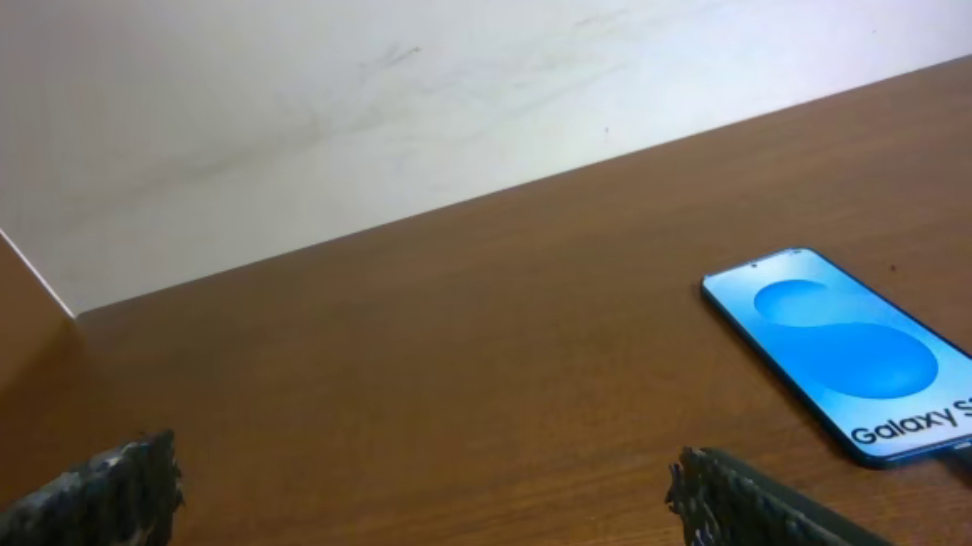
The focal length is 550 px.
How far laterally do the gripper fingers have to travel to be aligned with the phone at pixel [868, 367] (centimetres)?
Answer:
21.8 cm to the right.
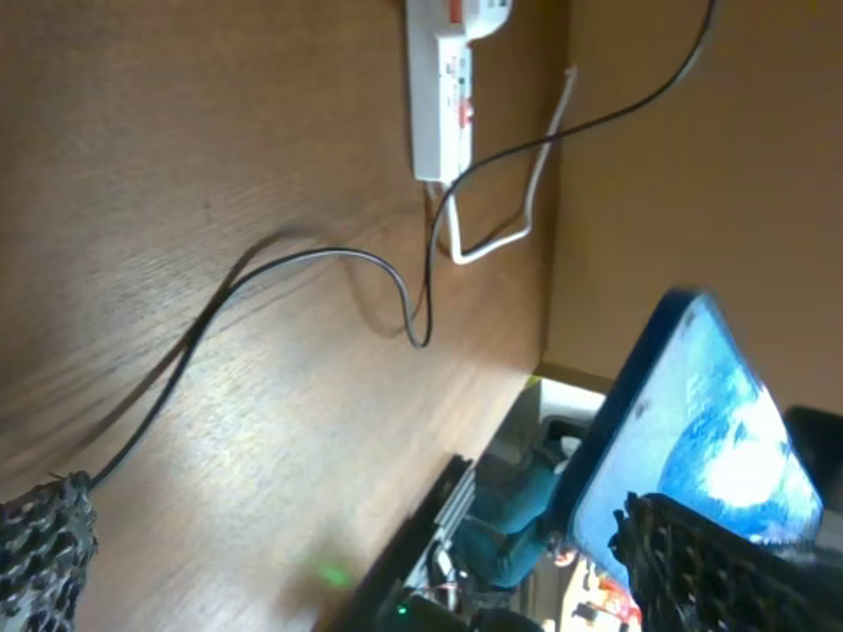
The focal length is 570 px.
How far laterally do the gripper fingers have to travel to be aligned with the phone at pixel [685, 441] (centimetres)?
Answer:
9.0 cm to the right.
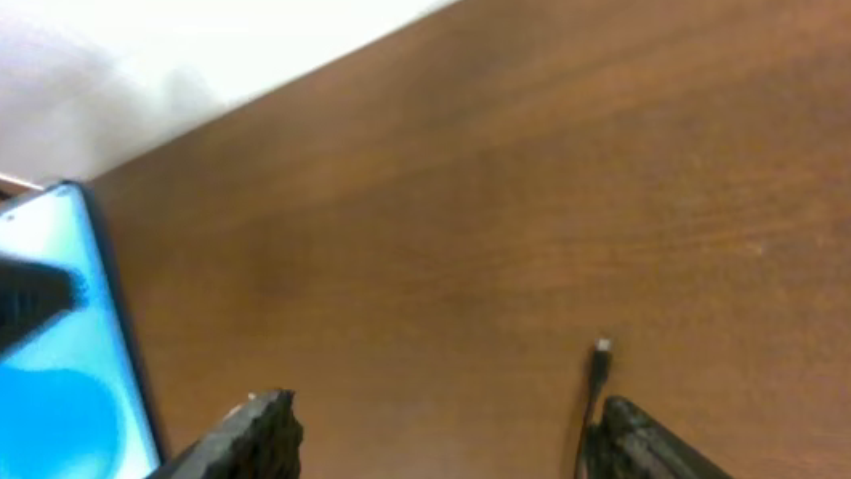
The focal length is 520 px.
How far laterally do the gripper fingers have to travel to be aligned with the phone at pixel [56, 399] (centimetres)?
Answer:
16.4 cm to the left.
